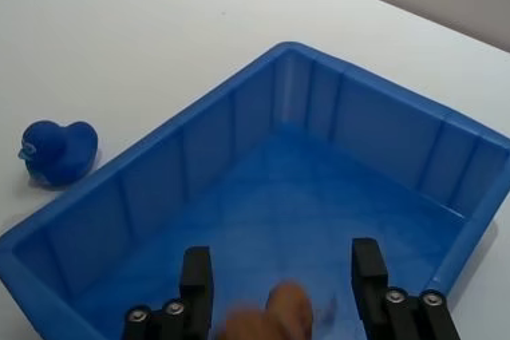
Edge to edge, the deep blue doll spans five centimetres.
